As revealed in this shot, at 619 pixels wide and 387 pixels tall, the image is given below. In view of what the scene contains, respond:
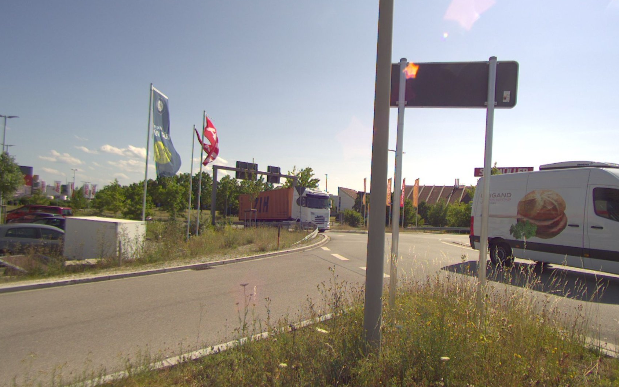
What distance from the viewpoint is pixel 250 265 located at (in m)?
9.05

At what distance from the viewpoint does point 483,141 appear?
3.76 m

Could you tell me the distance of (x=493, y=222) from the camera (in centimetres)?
1032

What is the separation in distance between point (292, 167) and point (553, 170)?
197ft

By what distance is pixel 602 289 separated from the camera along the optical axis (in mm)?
6913

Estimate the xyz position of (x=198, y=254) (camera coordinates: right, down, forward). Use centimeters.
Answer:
(-317, 169, 1036)

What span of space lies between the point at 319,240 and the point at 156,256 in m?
7.36

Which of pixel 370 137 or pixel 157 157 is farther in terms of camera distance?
pixel 157 157

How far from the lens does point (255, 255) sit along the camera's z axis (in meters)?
10.9

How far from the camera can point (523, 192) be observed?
9.57 m

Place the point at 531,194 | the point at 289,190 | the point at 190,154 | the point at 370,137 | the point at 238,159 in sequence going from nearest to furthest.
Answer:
1. the point at 370,137
2. the point at 531,194
3. the point at 190,154
4. the point at 289,190
5. the point at 238,159

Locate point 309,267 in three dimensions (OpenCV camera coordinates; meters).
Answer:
(0.00, 1.76, 8.91)

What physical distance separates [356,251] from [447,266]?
3.66m

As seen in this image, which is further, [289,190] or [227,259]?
[289,190]

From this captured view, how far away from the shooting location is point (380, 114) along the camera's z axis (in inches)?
123

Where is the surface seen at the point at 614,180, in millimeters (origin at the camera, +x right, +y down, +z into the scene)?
(6895, -283, 8020)

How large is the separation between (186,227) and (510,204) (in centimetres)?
2023

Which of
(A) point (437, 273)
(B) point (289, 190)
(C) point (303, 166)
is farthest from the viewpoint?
(C) point (303, 166)

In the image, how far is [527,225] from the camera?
9.36m

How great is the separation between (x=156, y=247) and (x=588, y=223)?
11.2 metres

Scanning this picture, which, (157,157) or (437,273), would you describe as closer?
(437,273)

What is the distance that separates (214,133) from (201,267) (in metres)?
14.5

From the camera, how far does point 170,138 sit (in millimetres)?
18429
